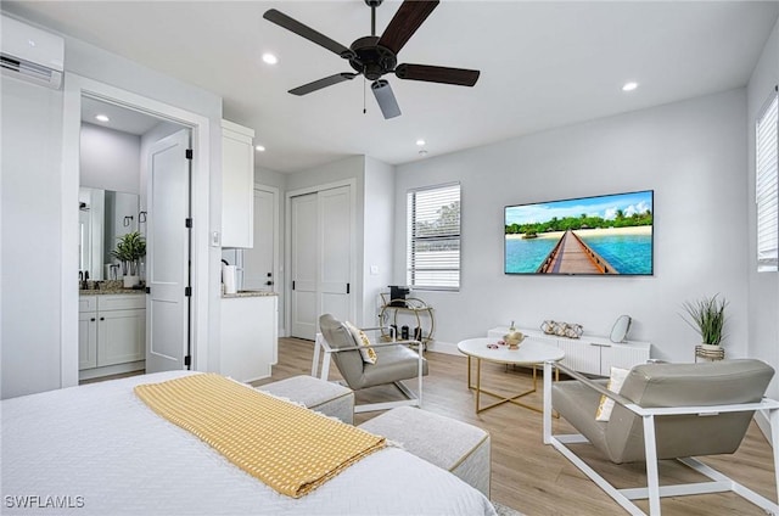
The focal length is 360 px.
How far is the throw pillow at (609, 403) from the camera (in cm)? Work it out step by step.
Endpoints: (621, 368), (598, 421)
Physical size: about 33.4 cm
Size in the image = sqrt((621 - 598)^2 + (421 - 368)^2) = 58 px
Depth = focal length * physical size / size in the image = 360 * 33.4 / 58 = 207.3 cm
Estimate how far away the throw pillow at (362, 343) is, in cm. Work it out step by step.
Endpoints: (349, 322), (373, 364)
Physical size: about 40.5 cm
Size in the image = sqrt((373 - 349)^2 + (364 - 322)^2) = 48 px
Depth = focal length * physical size / size in the image = 360 * 40.5 / 48 = 303.8 cm
